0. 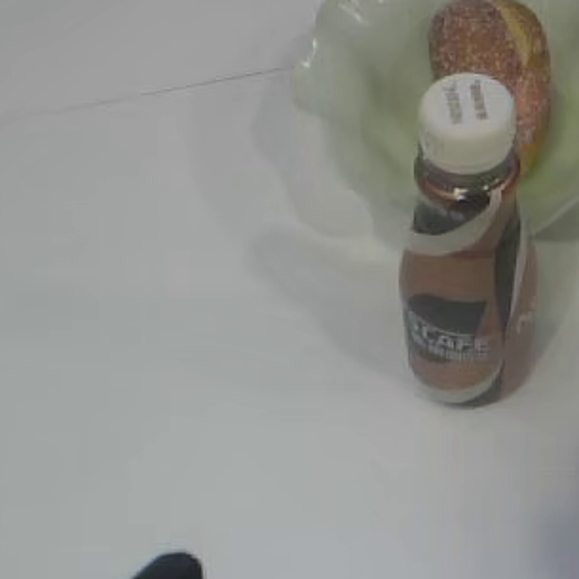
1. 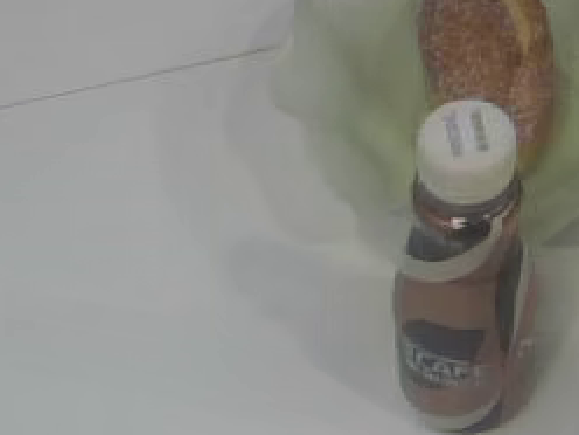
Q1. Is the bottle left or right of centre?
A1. right

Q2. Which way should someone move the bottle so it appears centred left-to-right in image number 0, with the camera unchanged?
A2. left

